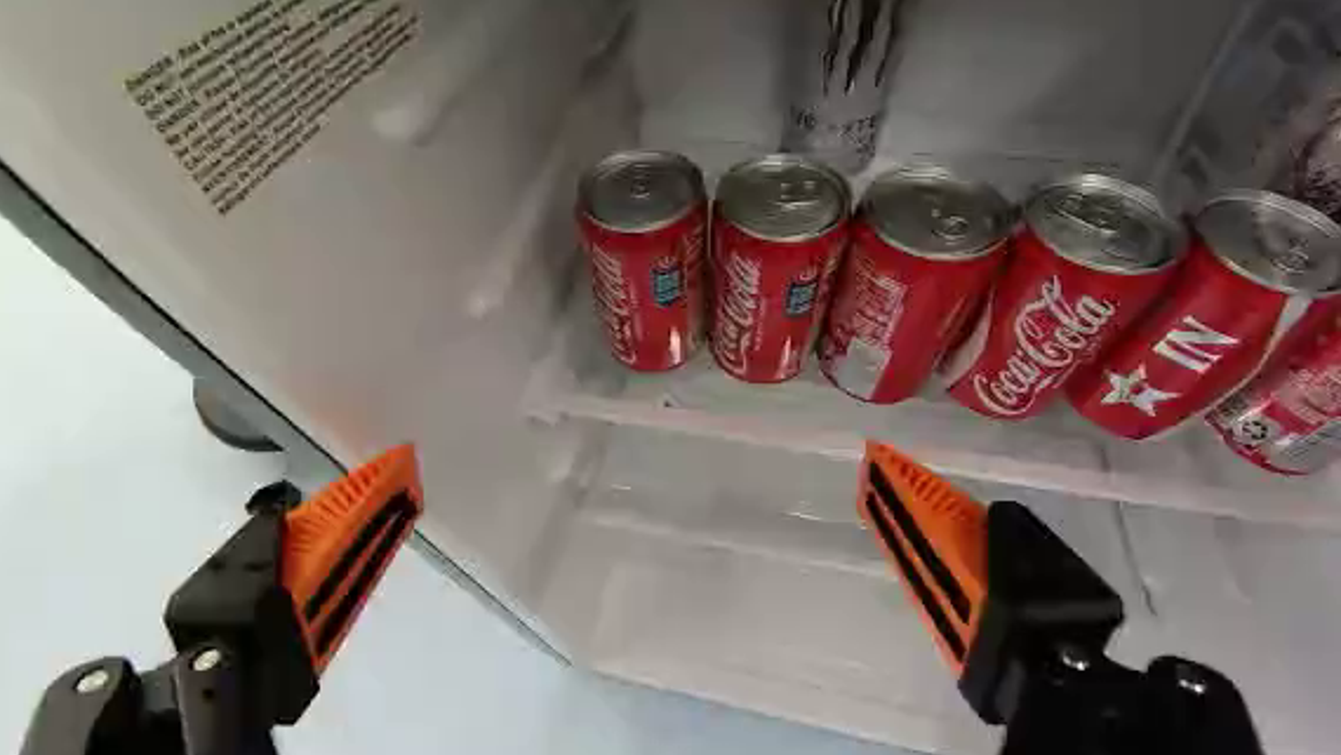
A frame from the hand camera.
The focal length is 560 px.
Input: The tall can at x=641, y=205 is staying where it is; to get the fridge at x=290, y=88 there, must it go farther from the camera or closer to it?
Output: Farther
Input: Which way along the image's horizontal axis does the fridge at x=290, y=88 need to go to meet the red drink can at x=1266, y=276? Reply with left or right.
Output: Right
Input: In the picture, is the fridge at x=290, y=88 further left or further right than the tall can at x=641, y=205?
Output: Left
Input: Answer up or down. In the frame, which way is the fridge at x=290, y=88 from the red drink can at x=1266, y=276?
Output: Up
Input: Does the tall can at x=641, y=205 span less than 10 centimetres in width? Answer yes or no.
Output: Yes
